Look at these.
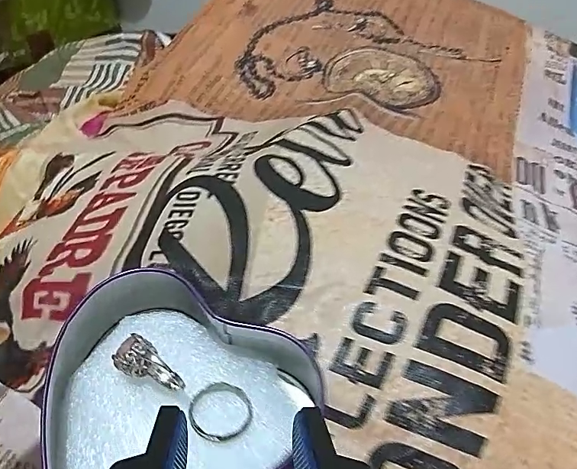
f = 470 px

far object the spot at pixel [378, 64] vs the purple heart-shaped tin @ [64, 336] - The spot at pixel [378, 64]
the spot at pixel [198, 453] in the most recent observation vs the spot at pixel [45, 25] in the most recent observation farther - The spot at pixel [45, 25] in the most recent observation
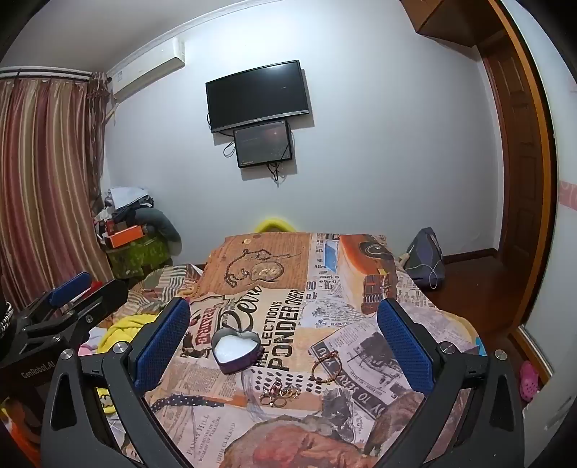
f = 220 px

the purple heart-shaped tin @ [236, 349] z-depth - 0.39 m
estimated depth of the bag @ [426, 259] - 1.31 m
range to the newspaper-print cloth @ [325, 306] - 0.54 m
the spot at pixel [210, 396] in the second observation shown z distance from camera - 0.29 m
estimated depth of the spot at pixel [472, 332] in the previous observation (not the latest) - 0.19 m
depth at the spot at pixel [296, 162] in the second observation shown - 1.53 m
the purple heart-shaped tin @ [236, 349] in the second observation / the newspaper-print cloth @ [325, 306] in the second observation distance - 0.25 m
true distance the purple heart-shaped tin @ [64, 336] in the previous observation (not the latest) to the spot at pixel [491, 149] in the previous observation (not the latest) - 0.39 m
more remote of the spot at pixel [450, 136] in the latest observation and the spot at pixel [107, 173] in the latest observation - The spot at pixel [107, 173] in the latest observation
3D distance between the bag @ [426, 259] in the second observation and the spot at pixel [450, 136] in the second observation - 1.01 m
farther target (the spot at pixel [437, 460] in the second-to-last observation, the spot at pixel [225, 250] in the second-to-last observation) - The spot at pixel [225, 250] in the second-to-last observation
